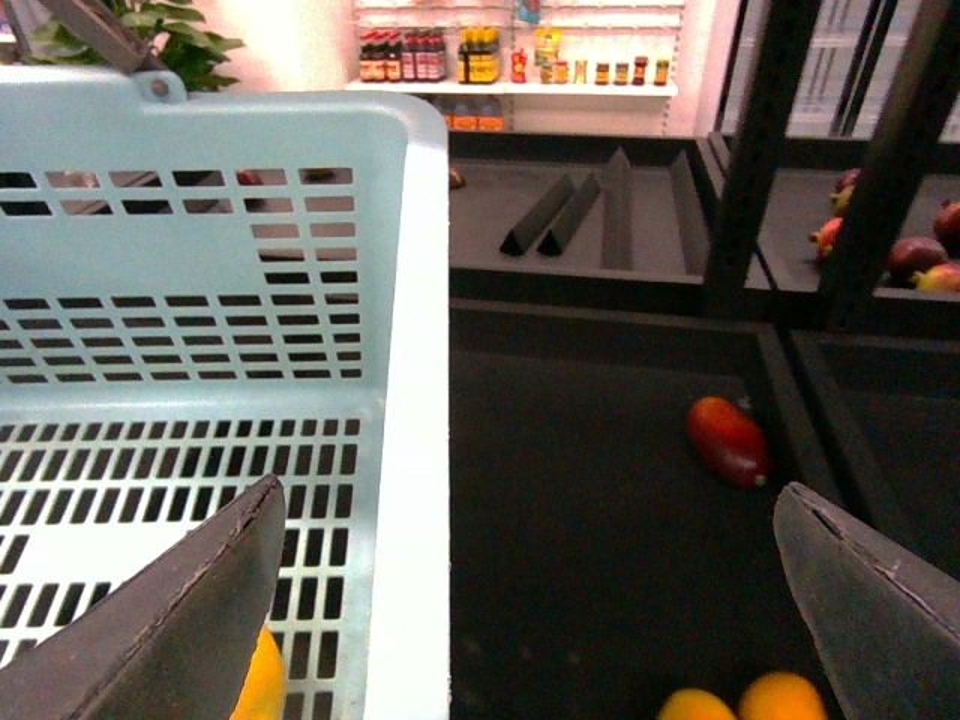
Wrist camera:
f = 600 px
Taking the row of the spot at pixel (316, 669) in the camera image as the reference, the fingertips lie above it.
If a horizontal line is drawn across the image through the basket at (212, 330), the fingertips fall below it.
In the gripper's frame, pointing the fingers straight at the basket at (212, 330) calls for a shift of 16 centimetres left and 8 centimetres down.
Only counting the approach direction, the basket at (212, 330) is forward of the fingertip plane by 22 centimetres.
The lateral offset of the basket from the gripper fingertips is 16 centimetres left.
